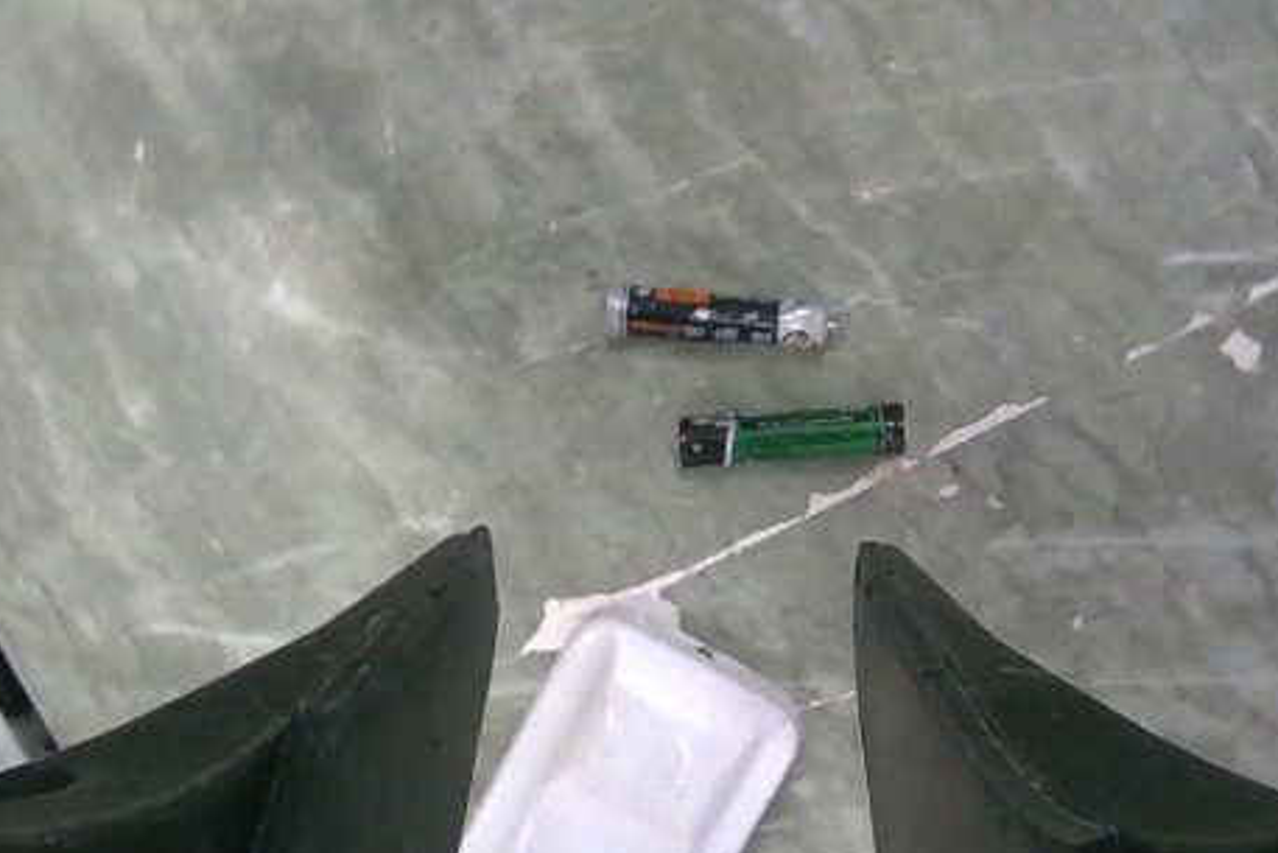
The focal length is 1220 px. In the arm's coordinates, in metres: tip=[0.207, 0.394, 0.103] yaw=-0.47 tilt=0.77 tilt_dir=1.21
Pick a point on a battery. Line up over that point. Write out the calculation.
Battery: pixel (812, 434)
Where the gripper would land: (732, 471)
Offset right in the image ≈ 0.014 m
Offset up in the image ≈ 0.007 m
Image right, in the arm's axes = (cos(yaw), sin(yaw)) = (cos(-0.47), sin(-0.47)) = (0.892, -0.453)
Image up, in the arm's axes = (-sin(yaw), cos(yaw)) = (0.453, 0.892)
Move = offset right × image right + offset up × image up = 0.014 × (0.892, -0.453) + 0.007 × (0.453, 0.892) = (0.016, 0.000) m
Goal = tip + move = (0.207, 0.394) + (0.016, 0.000) = (0.223, 0.394) m
Distance to move = √(0.016² + 0.000²) = 0.016 m
Lined up before moving (within 0.02 m)? 0.016 < 0.02, so yes
